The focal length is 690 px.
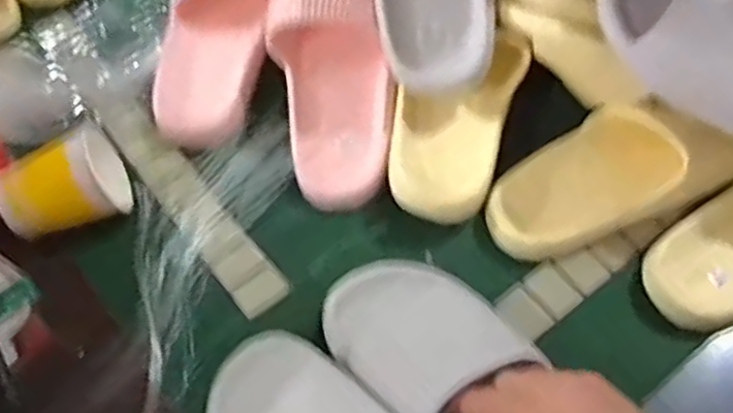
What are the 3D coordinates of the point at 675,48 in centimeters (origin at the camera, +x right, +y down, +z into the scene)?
(21.7, -11.0, 47.7)

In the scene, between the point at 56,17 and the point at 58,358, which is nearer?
the point at 58,358

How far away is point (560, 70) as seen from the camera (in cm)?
55.7

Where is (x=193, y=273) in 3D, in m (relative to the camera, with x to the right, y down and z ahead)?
(-0.136, 0.054, 0.549)

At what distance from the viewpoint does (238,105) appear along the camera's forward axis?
622 millimetres

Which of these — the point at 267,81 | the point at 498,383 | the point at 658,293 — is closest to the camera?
the point at 498,383

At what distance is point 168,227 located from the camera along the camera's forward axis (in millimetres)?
574

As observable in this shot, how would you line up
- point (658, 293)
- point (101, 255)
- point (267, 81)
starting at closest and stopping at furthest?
point (658, 293)
point (101, 255)
point (267, 81)

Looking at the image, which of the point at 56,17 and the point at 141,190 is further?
the point at 56,17

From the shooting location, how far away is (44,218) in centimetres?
53.5

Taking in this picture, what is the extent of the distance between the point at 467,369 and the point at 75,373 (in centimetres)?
29.6

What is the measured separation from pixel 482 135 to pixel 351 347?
0.206 meters

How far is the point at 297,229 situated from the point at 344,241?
42 mm

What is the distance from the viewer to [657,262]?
514 millimetres

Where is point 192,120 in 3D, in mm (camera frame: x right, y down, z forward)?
(-153, -75, 616)

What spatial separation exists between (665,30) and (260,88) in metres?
0.342

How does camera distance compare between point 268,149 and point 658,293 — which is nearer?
point 658,293

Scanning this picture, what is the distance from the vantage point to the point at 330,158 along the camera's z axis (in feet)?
1.888

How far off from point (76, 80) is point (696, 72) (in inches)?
20.50

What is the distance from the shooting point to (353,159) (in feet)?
1.878

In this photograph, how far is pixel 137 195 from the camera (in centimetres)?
59.9

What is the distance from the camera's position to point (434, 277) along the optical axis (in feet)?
1.676

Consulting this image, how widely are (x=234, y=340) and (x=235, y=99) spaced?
0.220m
